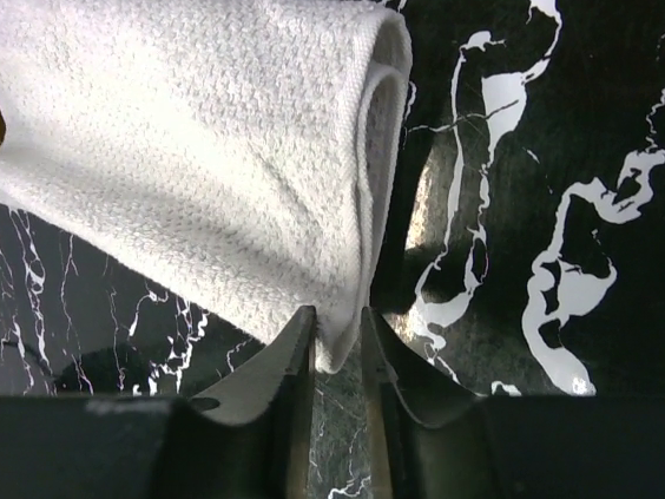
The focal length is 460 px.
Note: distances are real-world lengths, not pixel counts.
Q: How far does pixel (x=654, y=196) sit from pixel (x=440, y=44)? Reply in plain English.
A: Somewhere around 3.0 inches.
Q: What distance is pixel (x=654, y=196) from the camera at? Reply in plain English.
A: Pixel (x=654, y=196) sits about 4.8 inches away.
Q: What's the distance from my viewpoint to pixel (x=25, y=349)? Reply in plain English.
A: 13.9 inches or so.
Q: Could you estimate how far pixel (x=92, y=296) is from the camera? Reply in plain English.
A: Looks like 11.2 inches.
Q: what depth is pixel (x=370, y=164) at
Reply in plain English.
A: I'd say 5.5 inches.
